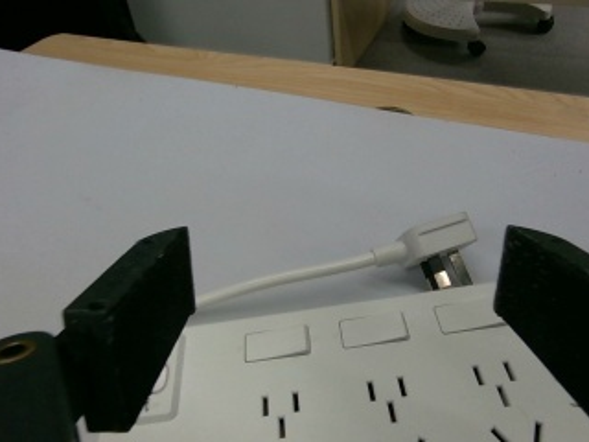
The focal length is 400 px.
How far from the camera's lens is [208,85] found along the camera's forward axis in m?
0.400

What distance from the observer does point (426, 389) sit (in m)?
0.159

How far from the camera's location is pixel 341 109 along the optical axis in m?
0.343

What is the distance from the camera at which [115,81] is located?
1.421 feet

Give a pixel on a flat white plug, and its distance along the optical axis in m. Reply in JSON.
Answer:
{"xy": [437, 242], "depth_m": 0.198}

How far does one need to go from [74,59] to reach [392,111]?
0.441 m

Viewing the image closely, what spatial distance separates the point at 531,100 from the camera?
13.83 inches

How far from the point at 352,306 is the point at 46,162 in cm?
30.1

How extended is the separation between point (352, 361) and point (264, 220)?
0.407 ft

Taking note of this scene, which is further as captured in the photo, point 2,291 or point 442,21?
point 442,21

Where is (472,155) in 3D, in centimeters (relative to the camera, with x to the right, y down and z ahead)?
(12.8, -4.7, 28.2)

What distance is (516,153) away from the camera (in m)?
0.277

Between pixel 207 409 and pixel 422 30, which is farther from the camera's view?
pixel 422 30

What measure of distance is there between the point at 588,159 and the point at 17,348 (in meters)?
0.322

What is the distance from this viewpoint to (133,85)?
42.1 centimetres

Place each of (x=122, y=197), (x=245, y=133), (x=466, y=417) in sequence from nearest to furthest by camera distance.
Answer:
1. (x=466, y=417)
2. (x=122, y=197)
3. (x=245, y=133)

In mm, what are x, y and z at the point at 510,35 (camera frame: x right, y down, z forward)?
(902, -771, 1624)

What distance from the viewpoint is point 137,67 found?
49.7 cm
